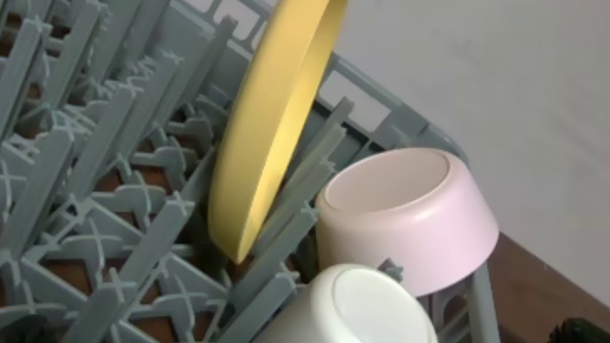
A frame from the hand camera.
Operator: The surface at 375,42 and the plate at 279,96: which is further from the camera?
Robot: The surface at 375,42.
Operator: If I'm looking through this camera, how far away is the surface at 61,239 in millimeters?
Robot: Roughly 274 mm.
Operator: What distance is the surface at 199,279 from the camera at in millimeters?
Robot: Roughly 308 mm.
